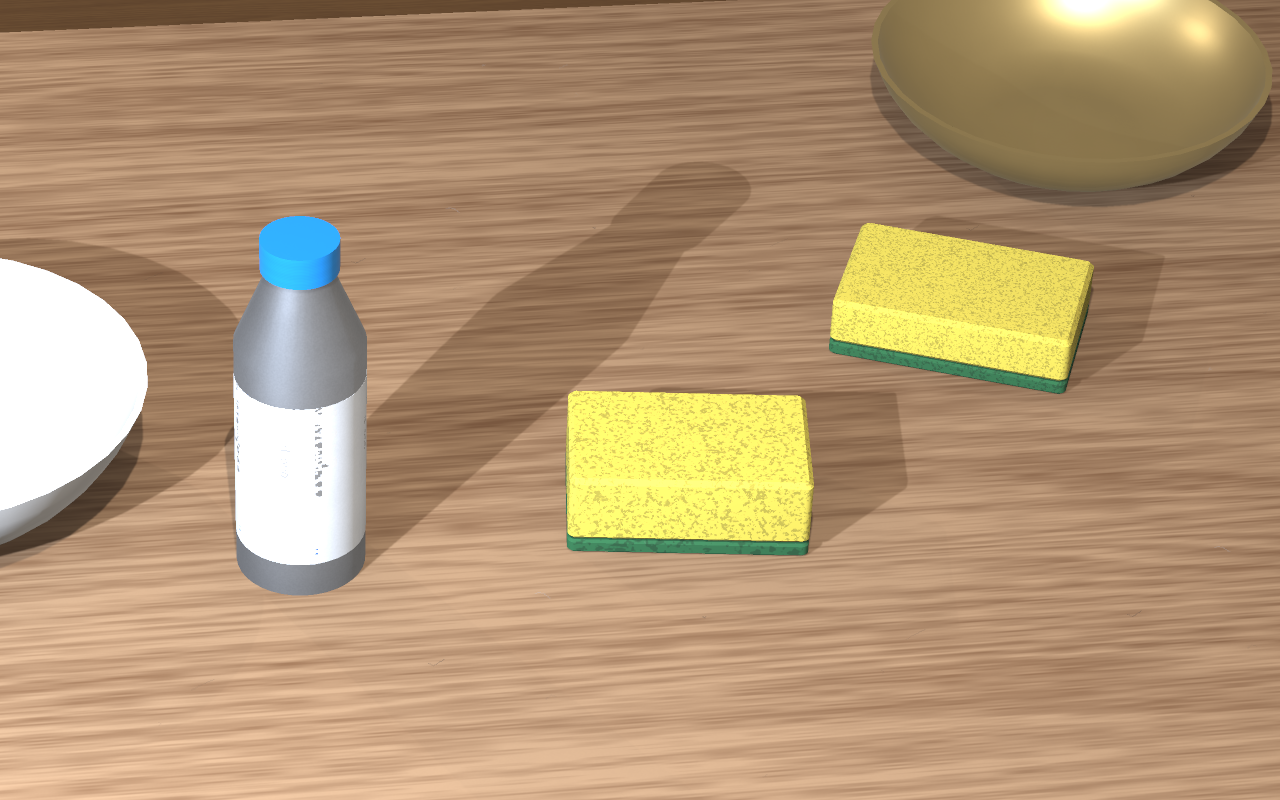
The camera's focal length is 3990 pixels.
<question>camera to the sponge at [688, 473] longer than camera to the spot at pixel [1178, 69]?
A) Yes
B) No</question>
<answer>B</answer>
<question>Estimate depth: the spot at pixel [365, 495].
A) 1.5 meters
B) 2.3 meters
C) 3.4 meters</question>
<answer>A</answer>
<question>need distance the bottle at [300, 417] to the bowl at [1074, 85]
A) 0.5 meters
B) 1.0 meters</question>
<answer>A</answer>
